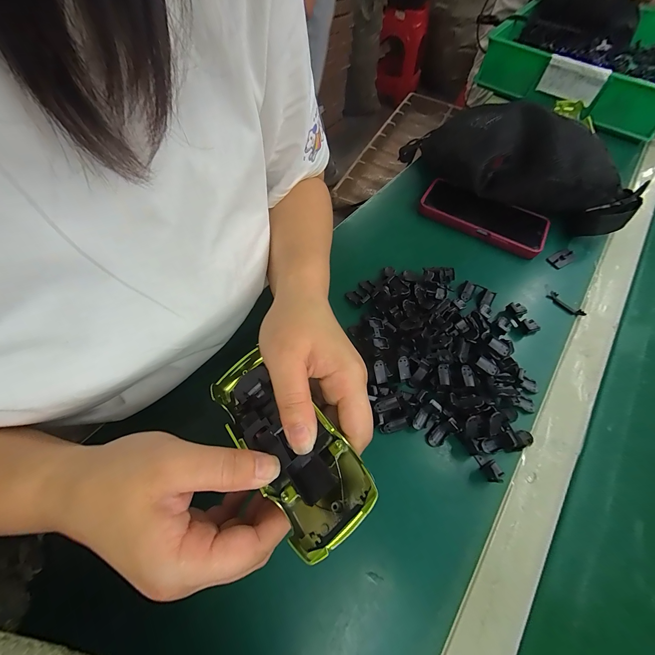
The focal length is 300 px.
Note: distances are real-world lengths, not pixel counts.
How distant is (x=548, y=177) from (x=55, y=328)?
1.735ft

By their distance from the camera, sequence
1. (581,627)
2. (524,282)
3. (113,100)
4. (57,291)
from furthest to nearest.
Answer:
1. (524,282)
2. (581,627)
3. (57,291)
4. (113,100)

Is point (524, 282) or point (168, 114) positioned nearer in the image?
point (168, 114)

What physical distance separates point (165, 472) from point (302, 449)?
0.067m

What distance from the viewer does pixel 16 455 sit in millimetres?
161

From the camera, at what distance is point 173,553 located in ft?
0.437

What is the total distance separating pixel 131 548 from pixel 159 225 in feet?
0.574

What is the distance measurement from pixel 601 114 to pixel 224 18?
71.2 centimetres

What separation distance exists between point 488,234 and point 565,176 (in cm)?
10.9

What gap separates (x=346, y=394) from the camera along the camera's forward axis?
0.586ft

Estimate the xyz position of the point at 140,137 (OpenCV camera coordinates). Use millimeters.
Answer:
(-97, -98, 152)

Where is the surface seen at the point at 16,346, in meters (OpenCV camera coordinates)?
(-0.168, 0.010, 0.157)

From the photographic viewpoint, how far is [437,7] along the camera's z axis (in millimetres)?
1770

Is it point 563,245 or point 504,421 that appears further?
point 563,245

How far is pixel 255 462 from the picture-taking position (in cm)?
16.0

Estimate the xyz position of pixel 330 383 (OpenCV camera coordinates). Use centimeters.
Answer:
(0.2, 3.5, 18.3)

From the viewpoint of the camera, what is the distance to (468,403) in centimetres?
26.8

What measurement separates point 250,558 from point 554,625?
0.241 m

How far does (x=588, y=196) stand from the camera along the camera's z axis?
1.240ft

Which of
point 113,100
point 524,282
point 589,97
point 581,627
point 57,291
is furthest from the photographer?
point 589,97

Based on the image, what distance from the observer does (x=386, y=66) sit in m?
1.842

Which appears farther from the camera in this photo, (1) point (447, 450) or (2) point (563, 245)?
(2) point (563, 245)

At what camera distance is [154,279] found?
0.197 m
